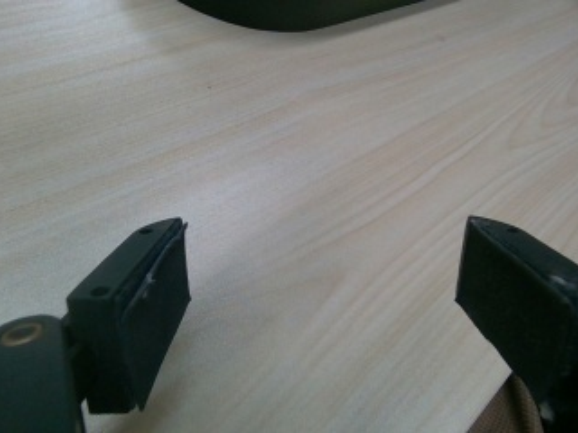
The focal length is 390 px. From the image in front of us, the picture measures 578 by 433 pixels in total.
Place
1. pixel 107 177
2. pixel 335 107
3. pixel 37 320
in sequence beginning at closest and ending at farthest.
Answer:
pixel 37 320, pixel 107 177, pixel 335 107

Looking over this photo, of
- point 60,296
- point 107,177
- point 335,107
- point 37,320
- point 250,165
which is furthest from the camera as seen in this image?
point 335,107

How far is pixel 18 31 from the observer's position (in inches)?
5.86

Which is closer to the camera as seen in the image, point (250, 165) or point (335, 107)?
point (250, 165)

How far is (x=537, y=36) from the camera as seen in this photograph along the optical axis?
0.286m

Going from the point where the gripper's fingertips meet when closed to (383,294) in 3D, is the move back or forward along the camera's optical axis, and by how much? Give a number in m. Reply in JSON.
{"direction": "forward", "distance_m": 0.037}

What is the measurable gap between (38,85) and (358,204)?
0.131 meters

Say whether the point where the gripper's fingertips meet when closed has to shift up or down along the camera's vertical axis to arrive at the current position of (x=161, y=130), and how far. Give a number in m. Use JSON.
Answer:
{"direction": "up", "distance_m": 0.040}

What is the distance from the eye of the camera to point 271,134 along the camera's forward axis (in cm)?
16.7

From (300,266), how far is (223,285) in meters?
0.030

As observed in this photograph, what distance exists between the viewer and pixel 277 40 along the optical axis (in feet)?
0.636

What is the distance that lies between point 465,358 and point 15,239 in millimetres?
160

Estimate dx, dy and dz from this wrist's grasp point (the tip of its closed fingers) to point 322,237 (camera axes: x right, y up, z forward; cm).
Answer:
(0.4, -0.2, 4.0)

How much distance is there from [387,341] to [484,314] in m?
0.059

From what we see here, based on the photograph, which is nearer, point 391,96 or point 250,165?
point 250,165

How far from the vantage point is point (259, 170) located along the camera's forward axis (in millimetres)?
156

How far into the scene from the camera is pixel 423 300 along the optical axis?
154 millimetres

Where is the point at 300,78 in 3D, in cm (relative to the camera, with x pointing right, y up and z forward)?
(0.6, 6.6, 18.7)

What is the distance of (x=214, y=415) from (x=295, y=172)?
94 millimetres

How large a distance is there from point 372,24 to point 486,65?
8.0 cm

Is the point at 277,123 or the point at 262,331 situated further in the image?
the point at 277,123

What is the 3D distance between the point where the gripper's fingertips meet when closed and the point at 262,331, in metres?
0.040

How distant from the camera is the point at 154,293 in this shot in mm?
77

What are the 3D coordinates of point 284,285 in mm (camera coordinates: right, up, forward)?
(-2, -25, 138)

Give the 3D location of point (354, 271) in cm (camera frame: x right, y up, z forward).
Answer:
(2.5, -2.1, 15.0)

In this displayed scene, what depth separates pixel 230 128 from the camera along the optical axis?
0.161m

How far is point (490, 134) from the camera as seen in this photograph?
21.6 cm
